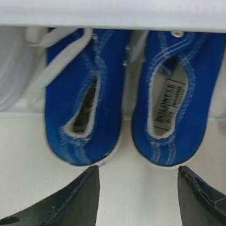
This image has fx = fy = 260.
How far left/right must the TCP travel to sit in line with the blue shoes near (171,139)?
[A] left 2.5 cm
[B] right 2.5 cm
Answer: [B] right 2.5 cm
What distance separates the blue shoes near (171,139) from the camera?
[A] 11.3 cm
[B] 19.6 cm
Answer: [B] 19.6 cm
